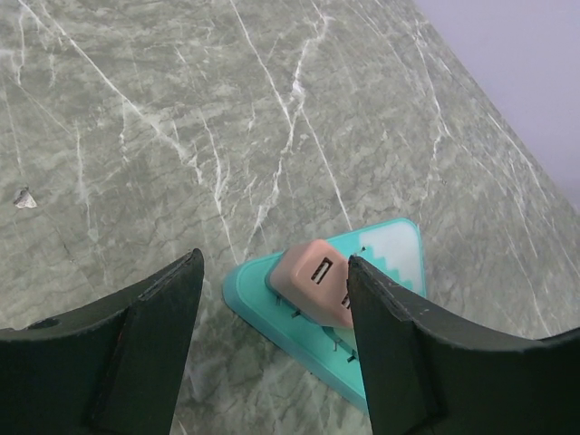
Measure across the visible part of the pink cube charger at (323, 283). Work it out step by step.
Actual size ≈ 3.3 cm
Opposite edges: (301, 311), (344, 257)
Size in pixels = √((344 - 301)² + (311 - 257)²) = 69 px
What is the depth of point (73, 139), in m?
0.207
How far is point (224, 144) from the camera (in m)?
0.259
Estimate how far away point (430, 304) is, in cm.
9.3
